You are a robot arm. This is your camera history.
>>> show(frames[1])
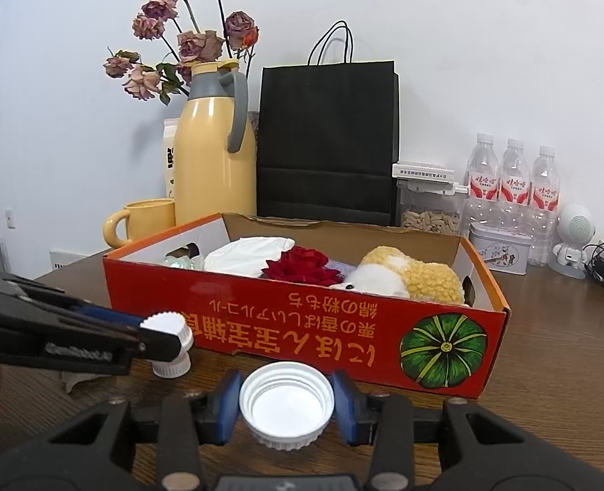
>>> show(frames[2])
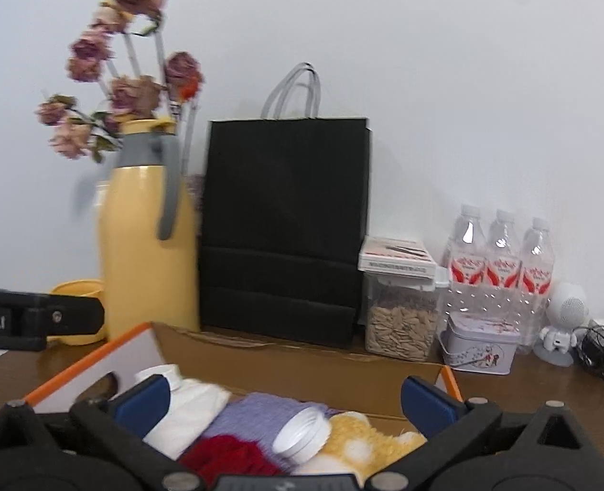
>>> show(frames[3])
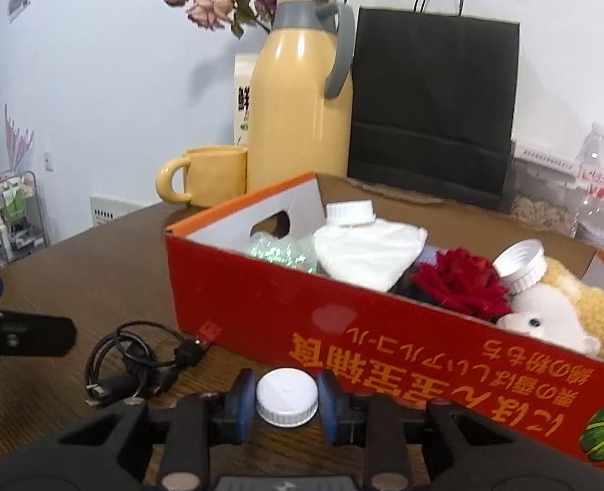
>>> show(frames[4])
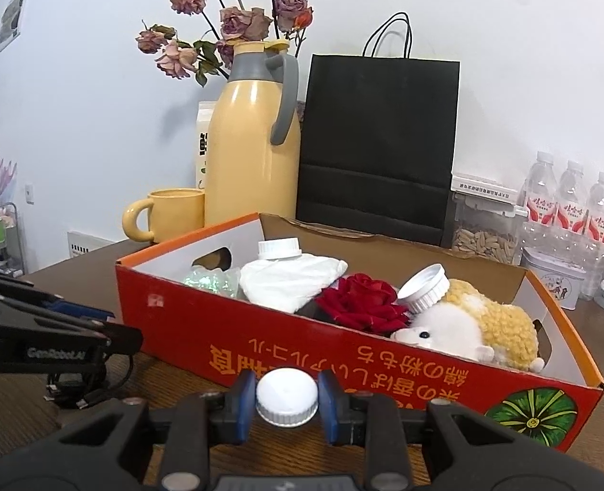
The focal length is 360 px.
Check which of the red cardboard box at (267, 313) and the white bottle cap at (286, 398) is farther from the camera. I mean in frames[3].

red cardboard box

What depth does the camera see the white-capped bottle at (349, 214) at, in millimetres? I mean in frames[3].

280

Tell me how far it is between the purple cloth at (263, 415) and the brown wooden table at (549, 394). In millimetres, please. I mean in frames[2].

399

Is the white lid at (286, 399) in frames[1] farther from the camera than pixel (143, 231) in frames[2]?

no

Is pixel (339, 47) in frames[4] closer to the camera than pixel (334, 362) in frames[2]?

no

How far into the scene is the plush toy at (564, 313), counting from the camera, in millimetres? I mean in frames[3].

166

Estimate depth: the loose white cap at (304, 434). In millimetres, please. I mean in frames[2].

205

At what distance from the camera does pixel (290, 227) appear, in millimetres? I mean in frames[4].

426

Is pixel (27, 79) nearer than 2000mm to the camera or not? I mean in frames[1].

yes

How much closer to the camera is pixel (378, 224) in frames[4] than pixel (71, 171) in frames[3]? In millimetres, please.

611

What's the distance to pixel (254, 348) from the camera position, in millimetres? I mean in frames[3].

200

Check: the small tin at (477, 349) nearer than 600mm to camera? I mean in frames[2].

yes

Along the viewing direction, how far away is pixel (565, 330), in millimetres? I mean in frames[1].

317

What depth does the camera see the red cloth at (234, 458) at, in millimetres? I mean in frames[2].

181

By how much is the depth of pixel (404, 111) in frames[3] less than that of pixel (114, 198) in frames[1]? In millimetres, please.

467

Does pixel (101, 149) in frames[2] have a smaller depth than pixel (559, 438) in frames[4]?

no

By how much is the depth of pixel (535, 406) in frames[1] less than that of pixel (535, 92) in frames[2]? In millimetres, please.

277

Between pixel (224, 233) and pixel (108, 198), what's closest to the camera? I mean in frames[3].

pixel (224, 233)

